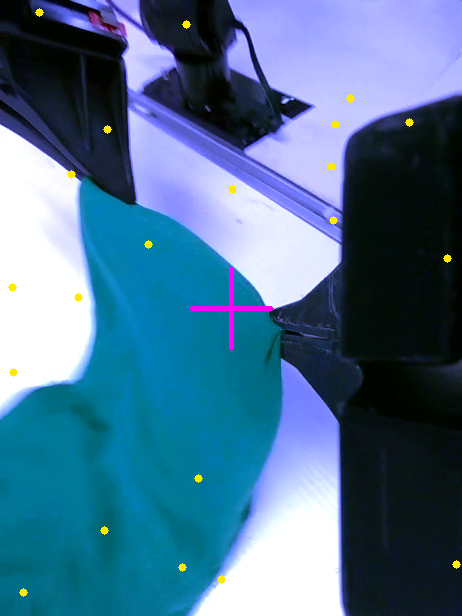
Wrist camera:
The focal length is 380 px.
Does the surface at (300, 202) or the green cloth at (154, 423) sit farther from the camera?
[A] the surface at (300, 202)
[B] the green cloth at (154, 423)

[A] the surface at (300, 202)

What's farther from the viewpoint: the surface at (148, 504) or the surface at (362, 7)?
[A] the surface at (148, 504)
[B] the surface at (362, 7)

[B] the surface at (362, 7)

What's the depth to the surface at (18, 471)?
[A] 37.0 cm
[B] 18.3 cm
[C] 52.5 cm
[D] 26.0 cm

[D] 26.0 cm

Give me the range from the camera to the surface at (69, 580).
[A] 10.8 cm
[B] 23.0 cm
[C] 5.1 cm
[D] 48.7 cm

[B] 23.0 cm

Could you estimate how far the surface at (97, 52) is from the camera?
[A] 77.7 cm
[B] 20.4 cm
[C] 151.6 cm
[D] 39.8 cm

[B] 20.4 cm

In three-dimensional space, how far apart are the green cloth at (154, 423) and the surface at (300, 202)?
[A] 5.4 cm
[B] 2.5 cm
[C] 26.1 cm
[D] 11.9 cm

[C] 26.1 cm

